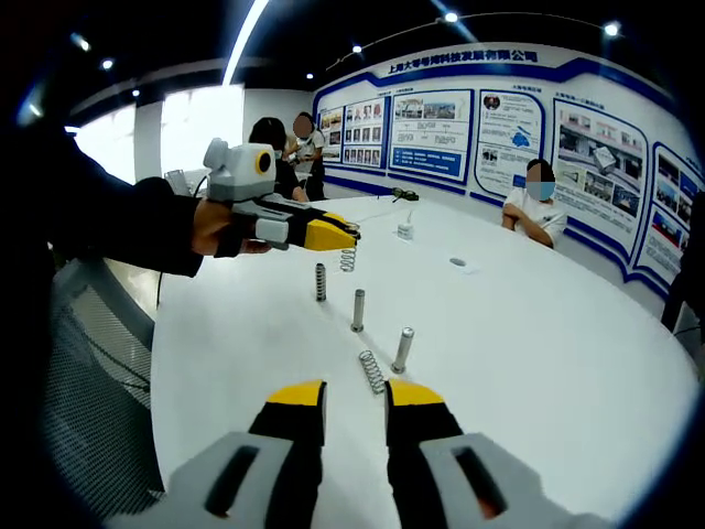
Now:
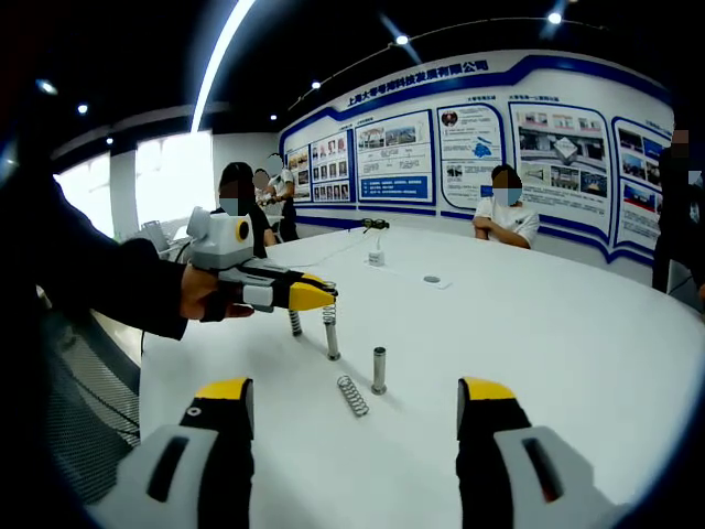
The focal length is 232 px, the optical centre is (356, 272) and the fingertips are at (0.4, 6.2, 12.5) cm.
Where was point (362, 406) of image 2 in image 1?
[381, 383]
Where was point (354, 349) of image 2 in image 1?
[378, 326]
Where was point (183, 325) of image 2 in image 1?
[197, 263]
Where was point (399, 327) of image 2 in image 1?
[423, 307]
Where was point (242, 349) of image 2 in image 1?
[263, 306]
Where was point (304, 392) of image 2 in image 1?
[324, 361]
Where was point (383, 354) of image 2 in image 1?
[411, 336]
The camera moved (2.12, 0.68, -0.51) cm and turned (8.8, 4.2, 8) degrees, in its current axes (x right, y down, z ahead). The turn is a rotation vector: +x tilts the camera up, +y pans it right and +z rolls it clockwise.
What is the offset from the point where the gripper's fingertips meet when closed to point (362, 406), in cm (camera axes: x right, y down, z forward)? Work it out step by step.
Match in image 1: (381, 383)
Lens distortion: too large to triangulate
Depth by eye ≈ 19.7 cm
Right of the camera ≈ 0.6 cm
Down from the camera ≈ 12.8 cm
Offset = (right, down, depth) − fingertips = (0.6, 12.8, 19.7) − (0.4, 6.2, 12.5) = (0.2, 6.6, 7.2) cm
If I closed now, would that point be between the fingertips? no
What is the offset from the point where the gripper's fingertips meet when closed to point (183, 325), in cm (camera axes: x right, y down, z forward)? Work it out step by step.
Match in image 1: (197, 263)
Lens distortion: too large to triangulate
Depth by eye ≈ 23.6 cm
Right of the camera ≈ -22.6 cm
Down from the camera ≈ 6.9 cm
Offset = (right, down, depth) − fingertips = (-22.6, 6.9, 23.6) − (0.4, 6.2, 12.5) = (-23.0, 0.7, 11.1) cm
If I closed now, would that point be between the fingertips? no
